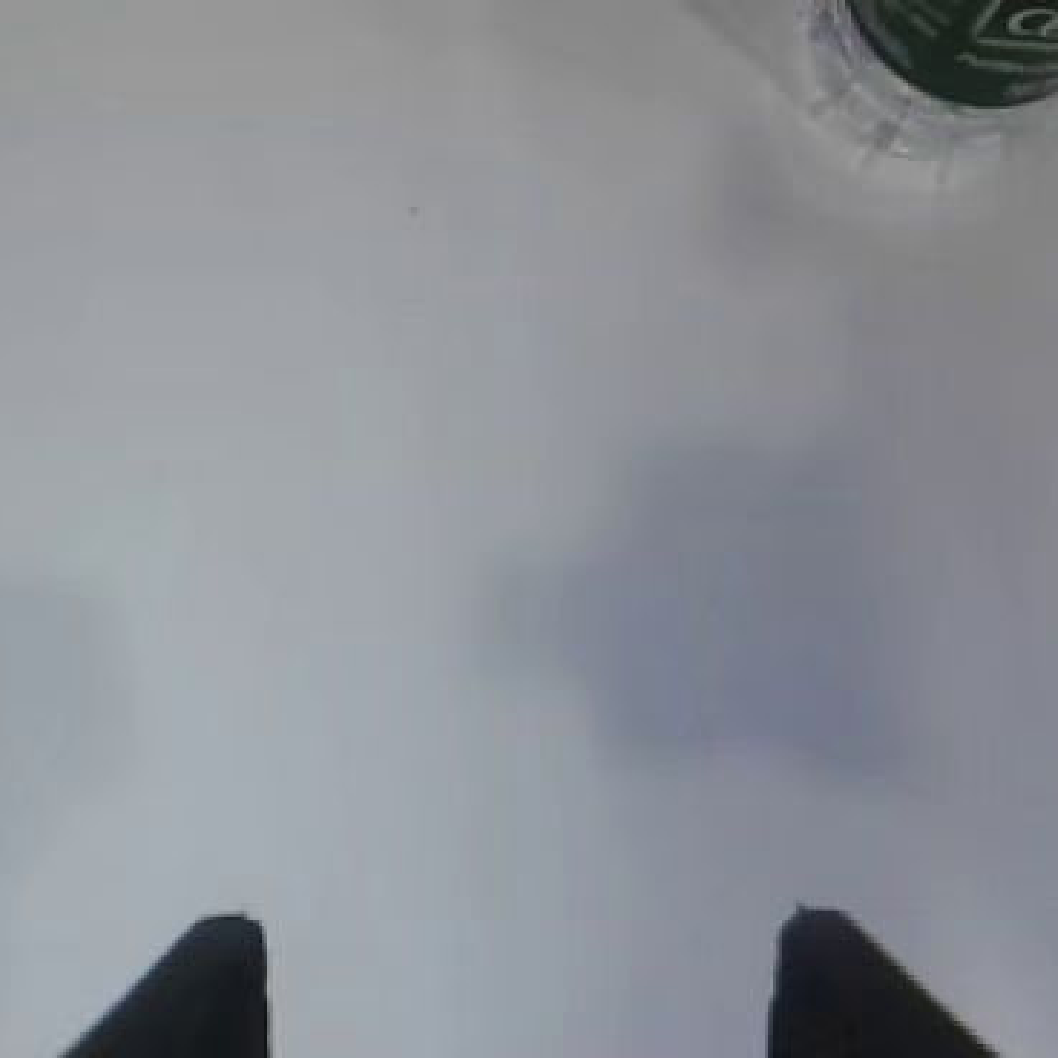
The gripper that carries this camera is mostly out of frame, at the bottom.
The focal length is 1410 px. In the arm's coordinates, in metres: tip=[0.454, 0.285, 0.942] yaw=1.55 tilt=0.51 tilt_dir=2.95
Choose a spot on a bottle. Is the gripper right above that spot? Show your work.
Bottle: at (927, 87)
Going straight down, the gripper lands at: (433, 911)
Gap right in the picture ≈ 0.096 m
Gap up in the picture ≈ 0.164 m
Picture right, in the arm's axes = (cos(yaw), sin(yaw)) = (cos(1.55), sin(1.55)) = (0.021, 1.000)
Picture up, in the arm's axes = (-sin(yaw), cos(yaw)) = (-1.000, 0.021)
Move = gap right × picture right + gap up × picture up = 0.096 × (0.021, 1.000) + 0.164 × (-1.000, 0.021) = (-0.162, 0.099) m
Target = tip + move = (0.454, 0.285) + (-0.162, 0.099) = (0.292, 0.384) m
Length of the move = √((-0.162)² + 0.099²) = 0.190 m
Lined up (within 0.02 m)? 0.190 ≥ 0.02, so no
